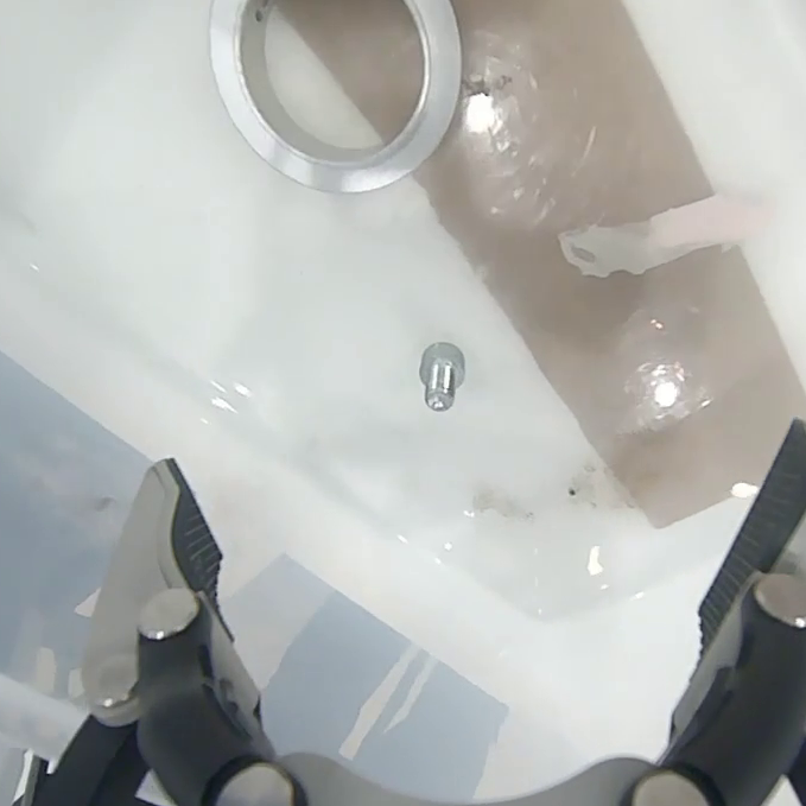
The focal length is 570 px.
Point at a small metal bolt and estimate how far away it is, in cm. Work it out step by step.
Pixel: (440, 373)
Edge pixels: (442, 342), (442, 411)
Span in pixels = 411 - 342 = 69 px
Actual span ~ 2.0 cm
Distance = focal length * actual span / span in pixels = 570 * 2.0 / 69 = 16.5 cm
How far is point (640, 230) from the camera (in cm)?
14.6
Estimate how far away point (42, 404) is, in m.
0.166
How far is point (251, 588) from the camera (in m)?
0.216
